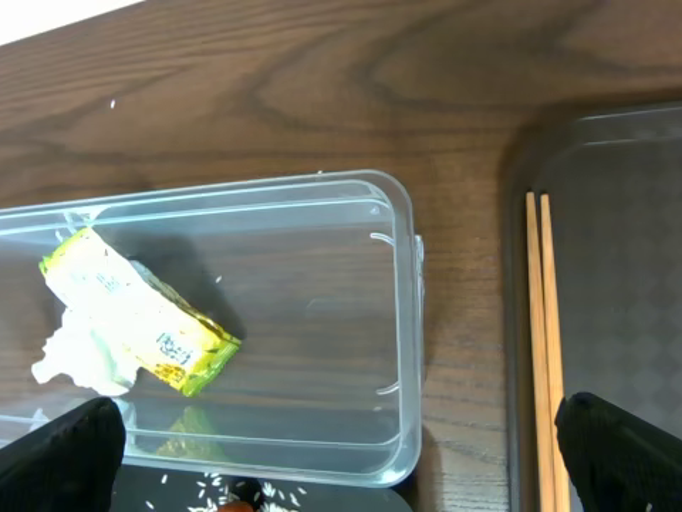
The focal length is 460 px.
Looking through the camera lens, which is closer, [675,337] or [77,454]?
[77,454]

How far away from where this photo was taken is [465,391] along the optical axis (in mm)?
272

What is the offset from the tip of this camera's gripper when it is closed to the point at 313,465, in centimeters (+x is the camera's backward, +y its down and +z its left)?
(-11.2, 6.1, 1.2)

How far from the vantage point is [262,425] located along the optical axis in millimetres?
309

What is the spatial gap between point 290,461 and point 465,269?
0.145 meters

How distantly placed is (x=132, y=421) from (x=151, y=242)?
0.437ft

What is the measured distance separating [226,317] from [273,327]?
37 millimetres

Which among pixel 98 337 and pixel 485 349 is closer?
pixel 485 349

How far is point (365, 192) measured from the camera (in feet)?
0.670

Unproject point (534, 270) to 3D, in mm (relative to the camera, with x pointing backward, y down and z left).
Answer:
(-259, 8, -109)

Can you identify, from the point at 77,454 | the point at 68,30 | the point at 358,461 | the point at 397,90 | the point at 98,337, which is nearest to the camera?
the point at 77,454

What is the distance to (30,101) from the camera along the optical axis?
398 millimetres

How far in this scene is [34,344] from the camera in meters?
0.375

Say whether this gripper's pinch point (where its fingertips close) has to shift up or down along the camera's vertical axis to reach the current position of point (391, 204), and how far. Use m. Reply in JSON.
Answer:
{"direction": "up", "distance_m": 0.055}

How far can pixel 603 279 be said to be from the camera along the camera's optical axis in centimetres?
25.2

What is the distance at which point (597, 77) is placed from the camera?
0.855 ft

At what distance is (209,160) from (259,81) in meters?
0.067

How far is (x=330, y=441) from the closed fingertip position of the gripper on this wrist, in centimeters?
21.5

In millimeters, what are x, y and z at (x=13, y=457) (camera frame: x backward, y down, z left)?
(-68, 30, 49)

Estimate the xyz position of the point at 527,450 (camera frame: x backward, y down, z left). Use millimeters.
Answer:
(-258, 109, -105)

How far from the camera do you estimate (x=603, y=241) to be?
253 millimetres

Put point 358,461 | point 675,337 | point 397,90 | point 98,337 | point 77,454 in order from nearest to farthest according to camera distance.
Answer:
point 77,454 → point 358,461 → point 675,337 → point 397,90 → point 98,337

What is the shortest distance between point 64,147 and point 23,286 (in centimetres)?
12.1

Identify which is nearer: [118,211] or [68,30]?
[118,211]

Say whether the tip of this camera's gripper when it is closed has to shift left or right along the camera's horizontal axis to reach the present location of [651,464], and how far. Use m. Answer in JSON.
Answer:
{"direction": "right", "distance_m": 0.047}

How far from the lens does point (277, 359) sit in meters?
0.309

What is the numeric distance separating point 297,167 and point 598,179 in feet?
0.604
